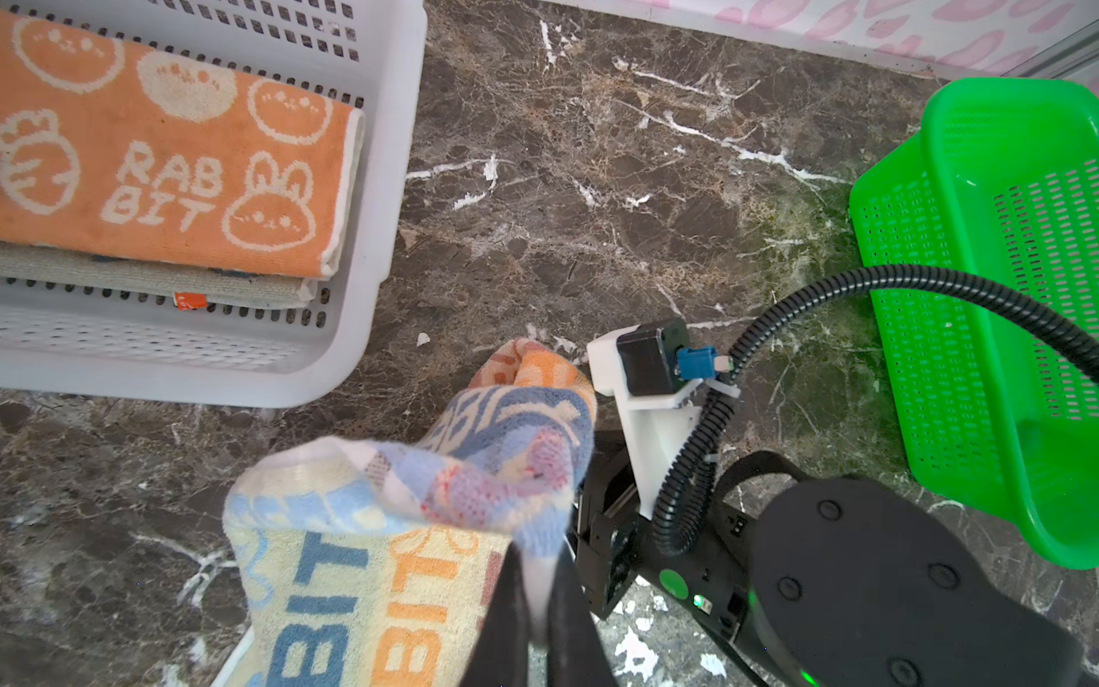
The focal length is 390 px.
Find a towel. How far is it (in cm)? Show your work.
Location: (166, 158)
Endpoints: (148, 261), (184, 57)
Span in pixels = √((184 - 148)² + (261 - 57)²) = 207 px
True span ≈ 12.1 cm
Distance from the camera = focal length · true span / span in pixels = 390 · 12.1 / 207 = 22.8 cm
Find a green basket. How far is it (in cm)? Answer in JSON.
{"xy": [979, 198], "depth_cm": 43.9}
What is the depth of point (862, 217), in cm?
38.4
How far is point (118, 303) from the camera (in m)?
0.243
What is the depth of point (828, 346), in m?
0.381
